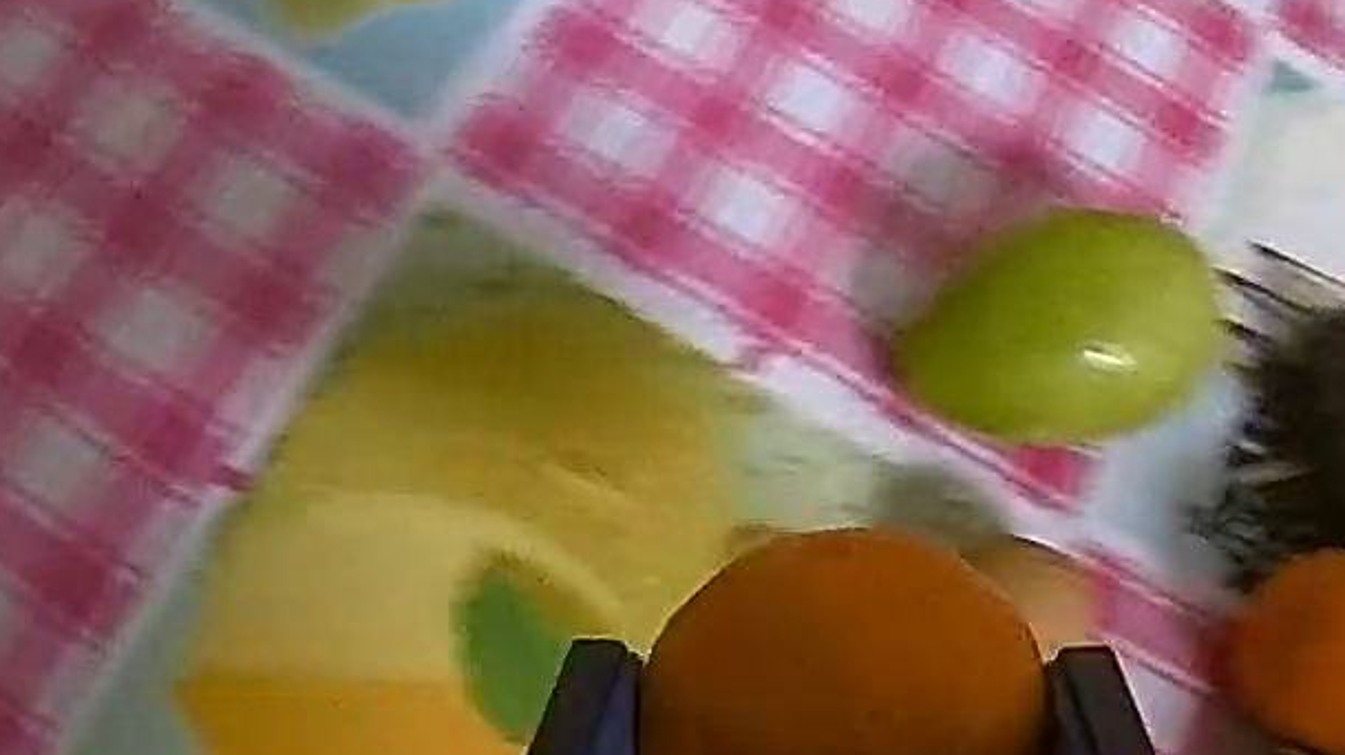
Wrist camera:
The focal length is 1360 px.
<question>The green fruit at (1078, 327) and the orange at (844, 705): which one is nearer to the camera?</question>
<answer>the orange</answer>
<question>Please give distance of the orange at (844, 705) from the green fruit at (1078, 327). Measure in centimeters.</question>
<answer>11.1 cm</answer>
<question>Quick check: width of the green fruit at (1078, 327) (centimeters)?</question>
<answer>5.0 cm</answer>
